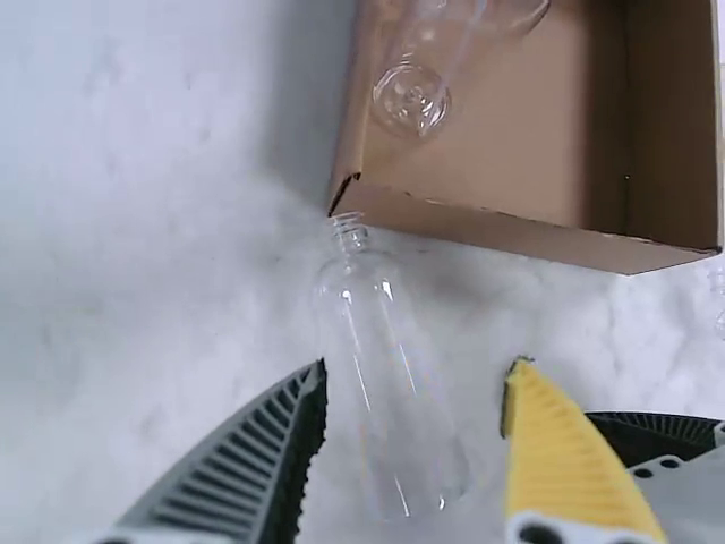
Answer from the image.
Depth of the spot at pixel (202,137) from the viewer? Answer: 21.7 centimetres
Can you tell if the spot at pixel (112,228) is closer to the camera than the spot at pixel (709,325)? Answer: yes
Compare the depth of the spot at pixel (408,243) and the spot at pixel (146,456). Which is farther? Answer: the spot at pixel (408,243)
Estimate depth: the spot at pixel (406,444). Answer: 21.4 centimetres
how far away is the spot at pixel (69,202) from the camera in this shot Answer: 20.4 centimetres
